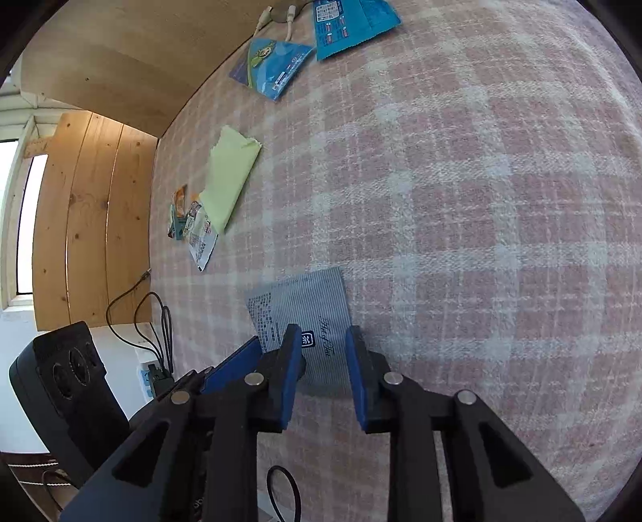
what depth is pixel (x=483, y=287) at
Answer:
Pixel (x=483, y=287) sits about 8.8 centimetres away.
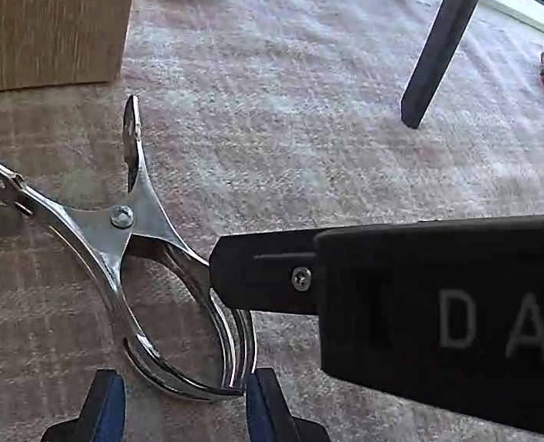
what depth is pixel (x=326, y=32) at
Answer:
Pixel (x=326, y=32) sits about 26.0 centimetres away.
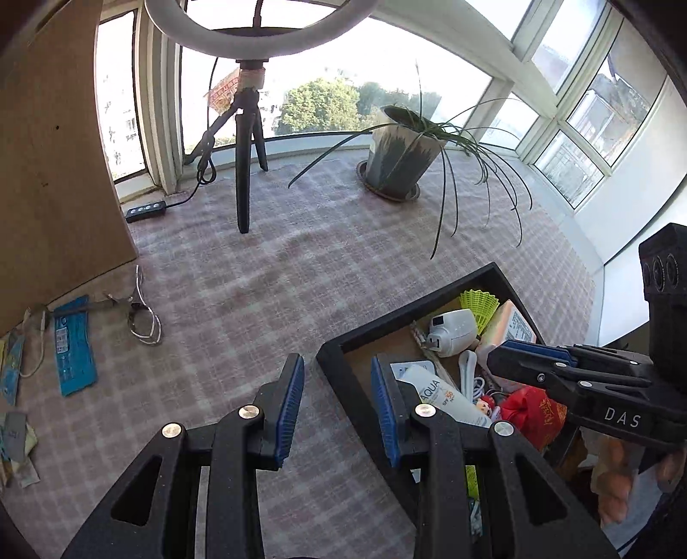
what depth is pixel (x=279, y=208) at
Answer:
Pixel (x=279, y=208) sits about 38.0 centimetres away.
